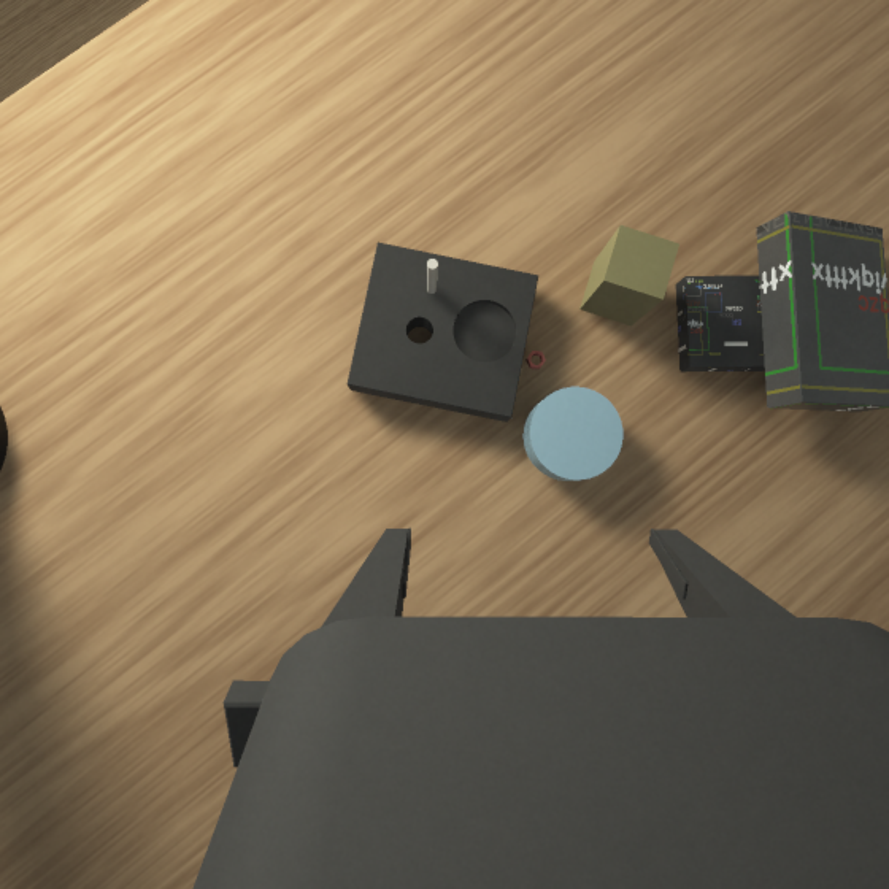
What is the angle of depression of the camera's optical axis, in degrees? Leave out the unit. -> 85
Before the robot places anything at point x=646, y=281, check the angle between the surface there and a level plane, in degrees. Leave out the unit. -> 0
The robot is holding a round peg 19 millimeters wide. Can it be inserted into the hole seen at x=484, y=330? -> Yes
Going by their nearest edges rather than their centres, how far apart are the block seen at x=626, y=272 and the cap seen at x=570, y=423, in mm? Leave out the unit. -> 50
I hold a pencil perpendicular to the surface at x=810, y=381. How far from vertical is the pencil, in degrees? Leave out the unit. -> 17
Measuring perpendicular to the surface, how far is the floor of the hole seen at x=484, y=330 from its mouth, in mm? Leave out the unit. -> 5
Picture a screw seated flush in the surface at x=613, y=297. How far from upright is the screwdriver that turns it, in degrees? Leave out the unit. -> 90
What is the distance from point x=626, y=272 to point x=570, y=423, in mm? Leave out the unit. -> 83
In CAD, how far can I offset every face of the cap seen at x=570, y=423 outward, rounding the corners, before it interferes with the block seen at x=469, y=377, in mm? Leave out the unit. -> 11
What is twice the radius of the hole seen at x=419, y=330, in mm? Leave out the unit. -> 15
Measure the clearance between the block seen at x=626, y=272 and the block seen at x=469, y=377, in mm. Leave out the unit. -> 30
